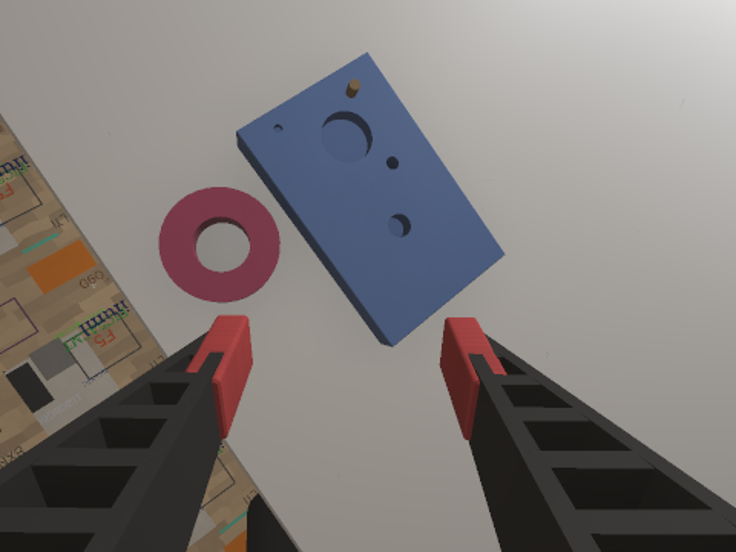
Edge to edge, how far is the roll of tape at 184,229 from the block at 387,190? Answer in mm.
11 millimetres

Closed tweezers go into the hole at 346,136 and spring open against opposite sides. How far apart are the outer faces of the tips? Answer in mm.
32 millimetres

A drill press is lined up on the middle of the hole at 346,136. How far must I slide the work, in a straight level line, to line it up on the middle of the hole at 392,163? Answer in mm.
32 millimetres

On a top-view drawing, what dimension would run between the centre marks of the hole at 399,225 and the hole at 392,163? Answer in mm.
39 millimetres

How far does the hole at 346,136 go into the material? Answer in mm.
12 millimetres

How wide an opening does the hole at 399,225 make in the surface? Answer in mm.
15 millimetres

